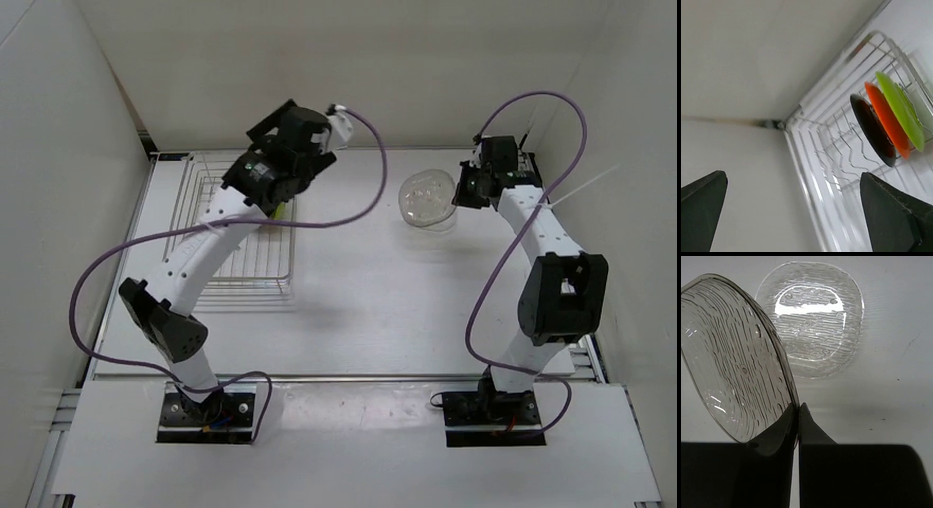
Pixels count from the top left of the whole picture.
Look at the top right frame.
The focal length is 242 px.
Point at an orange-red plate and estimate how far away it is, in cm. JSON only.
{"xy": [889, 120], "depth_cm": 34.6}
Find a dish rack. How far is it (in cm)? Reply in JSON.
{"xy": [823, 179], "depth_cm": 65.5}
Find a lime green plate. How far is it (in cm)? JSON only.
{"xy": [900, 107], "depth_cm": 33.8}
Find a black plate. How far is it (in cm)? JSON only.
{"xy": [872, 129], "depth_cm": 37.7}
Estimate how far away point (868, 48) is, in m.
0.537
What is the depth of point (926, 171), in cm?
43.8
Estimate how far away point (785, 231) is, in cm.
67.8
